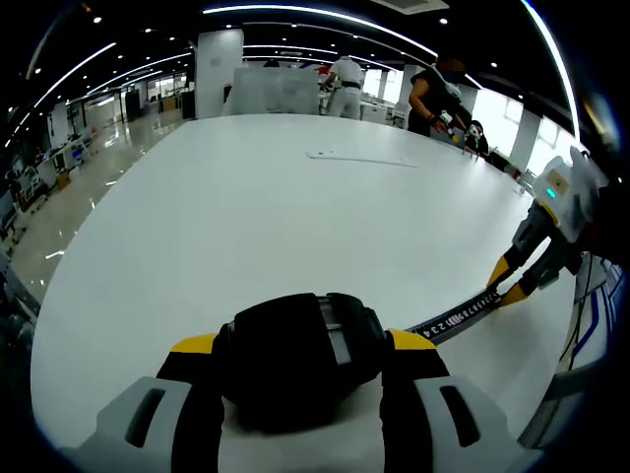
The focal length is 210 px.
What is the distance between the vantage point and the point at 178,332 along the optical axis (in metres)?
0.14

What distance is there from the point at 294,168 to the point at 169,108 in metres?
5.63

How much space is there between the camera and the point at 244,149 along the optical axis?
0.44m

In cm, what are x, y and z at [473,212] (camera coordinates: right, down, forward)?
(37.8, -6.5, 36.4)

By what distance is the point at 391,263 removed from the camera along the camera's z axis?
0.22 metres

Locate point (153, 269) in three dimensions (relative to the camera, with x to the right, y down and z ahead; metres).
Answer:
(-0.166, 0.030, 0.174)

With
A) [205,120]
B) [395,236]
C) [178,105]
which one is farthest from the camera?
[178,105]

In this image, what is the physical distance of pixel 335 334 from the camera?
0.235 ft

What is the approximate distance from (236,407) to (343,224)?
0.23 m

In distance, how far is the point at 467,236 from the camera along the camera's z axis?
0.930 ft

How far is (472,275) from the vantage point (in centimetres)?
21.8

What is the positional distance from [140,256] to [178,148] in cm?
41.6

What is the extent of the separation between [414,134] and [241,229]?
1242 mm

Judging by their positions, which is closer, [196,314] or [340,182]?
[196,314]

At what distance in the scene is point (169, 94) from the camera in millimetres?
3284

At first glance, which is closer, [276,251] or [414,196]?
[276,251]

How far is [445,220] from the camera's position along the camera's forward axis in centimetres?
31.1

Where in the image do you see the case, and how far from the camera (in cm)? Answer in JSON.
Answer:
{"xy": [300, 340], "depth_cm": 6.9}
